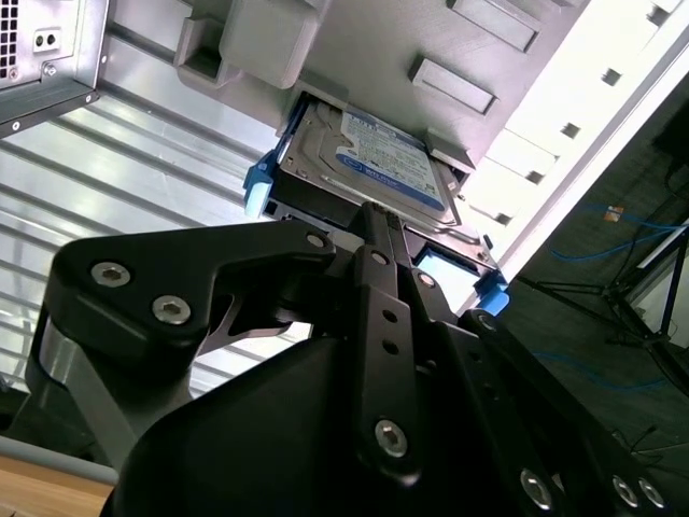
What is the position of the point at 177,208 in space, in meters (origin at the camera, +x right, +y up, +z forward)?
(-0.136, 0.039, 0.348)

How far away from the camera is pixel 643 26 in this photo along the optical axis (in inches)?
10.45

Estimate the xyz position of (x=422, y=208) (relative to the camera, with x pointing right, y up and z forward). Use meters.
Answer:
(0.036, 0.022, 0.196)

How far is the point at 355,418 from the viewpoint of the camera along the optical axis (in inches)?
2.58

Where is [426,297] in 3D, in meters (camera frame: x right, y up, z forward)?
(0.023, -0.011, 0.117)

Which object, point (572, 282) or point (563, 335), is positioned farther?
point (563, 335)

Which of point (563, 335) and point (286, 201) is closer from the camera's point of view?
point (286, 201)

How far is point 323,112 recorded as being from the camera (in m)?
0.244

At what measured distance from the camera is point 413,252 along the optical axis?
18.2 cm

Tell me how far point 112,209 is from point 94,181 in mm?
26

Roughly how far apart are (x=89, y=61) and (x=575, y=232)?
1300 millimetres

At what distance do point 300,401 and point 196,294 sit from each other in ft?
0.091

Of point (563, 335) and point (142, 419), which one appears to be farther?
point (563, 335)

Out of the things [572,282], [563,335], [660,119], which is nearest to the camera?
[660,119]

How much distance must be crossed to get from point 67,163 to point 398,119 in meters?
0.258

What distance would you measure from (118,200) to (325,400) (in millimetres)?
333

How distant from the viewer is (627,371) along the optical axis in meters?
1.515

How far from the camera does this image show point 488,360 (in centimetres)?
9.4

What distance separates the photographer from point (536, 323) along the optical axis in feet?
4.664

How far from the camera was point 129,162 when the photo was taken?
1.076ft

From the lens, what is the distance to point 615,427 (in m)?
1.677

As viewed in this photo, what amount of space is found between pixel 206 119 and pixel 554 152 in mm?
256

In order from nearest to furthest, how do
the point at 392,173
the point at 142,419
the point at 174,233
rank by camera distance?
1. the point at 142,419
2. the point at 174,233
3. the point at 392,173
